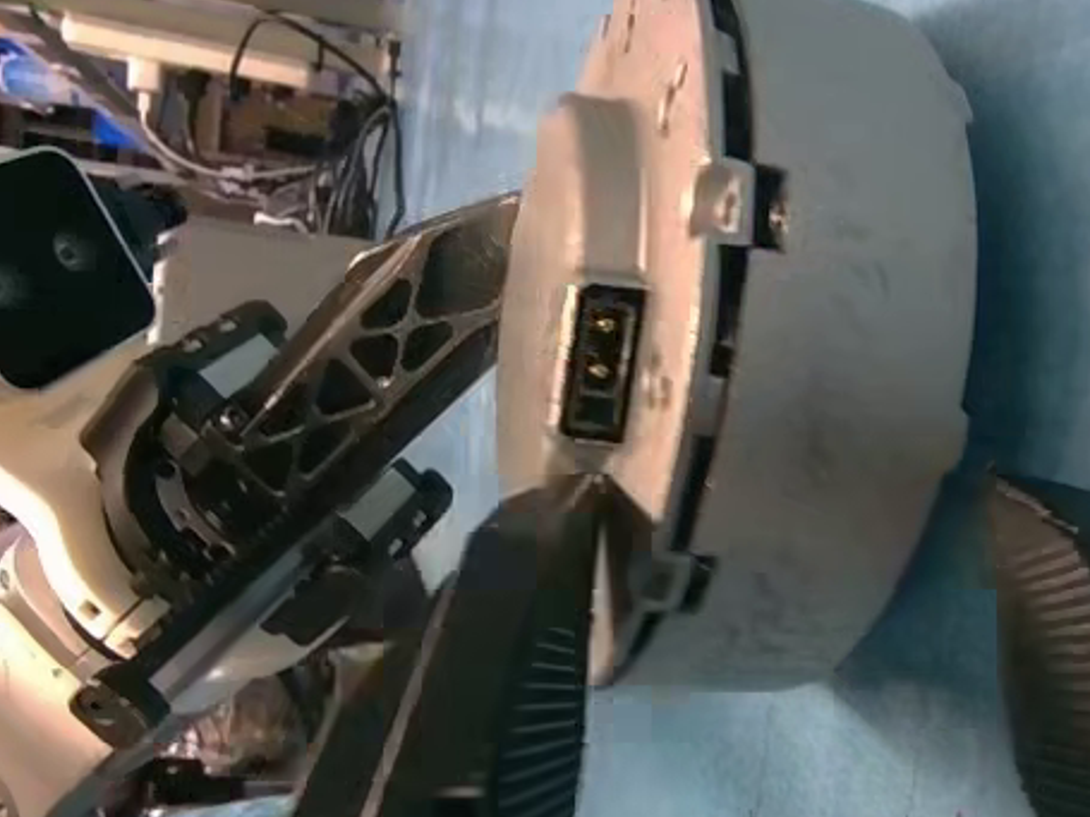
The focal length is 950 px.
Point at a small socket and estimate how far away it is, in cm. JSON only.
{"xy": [600, 365], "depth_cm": 10.0}
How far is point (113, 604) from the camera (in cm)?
16.4
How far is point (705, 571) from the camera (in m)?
0.10
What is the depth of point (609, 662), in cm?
10.2
